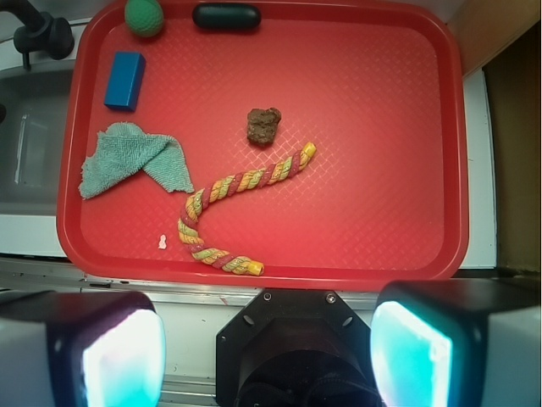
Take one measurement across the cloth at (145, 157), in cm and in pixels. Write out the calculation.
True size ≈ 10.8 cm
Opposite edges: (85, 161), (184, 155)
Apparent size = √((184 − 85)² + (161 − 155)²) = 99 px
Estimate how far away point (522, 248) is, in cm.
25.2
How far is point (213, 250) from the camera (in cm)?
27.3
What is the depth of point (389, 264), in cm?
27.9
